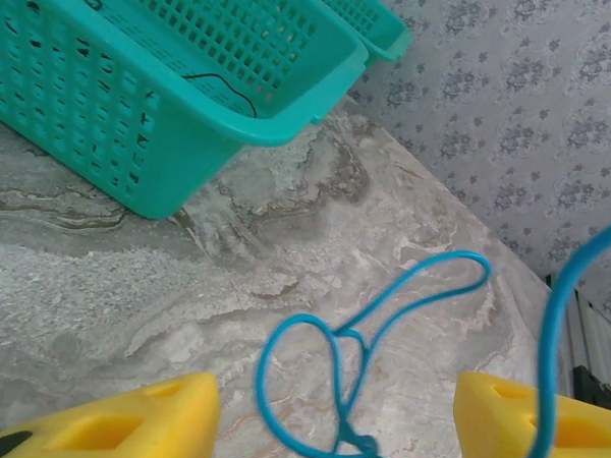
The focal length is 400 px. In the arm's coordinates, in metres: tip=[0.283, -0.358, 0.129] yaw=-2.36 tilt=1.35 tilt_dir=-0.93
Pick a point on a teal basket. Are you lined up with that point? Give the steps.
Teal basket: at (148, 83)
Spot straight below the gripper: below the image
Offset right in the image: about -0.078 m
Offset up in the image: about 0.096 m
Image right, in the arm's axes = (cos(yaw), sin(yaw)) = (cos(-2.36), sin(-2.36)) = (-0.710, -0.704)
Image up, in the arm's axes = (-sin(yaw), cos(yaw)) = (0.704, -0.710)
Move = offset right * image right + offset up * image up = -0.078 * (-0.710, -0.704) + 0.096 * (0.704, -0.710) = (0.123, -0.013) m
Target = tip + move = (0.283, -0.358) + (0.123, -0.013) = (0.406, -0.371) m
Length of the move = sqrt(0.123^2 + (-0.013)^2) = 0.124 m
Lined up (within 0.02 m)? 0.124 >= 0.02, so no
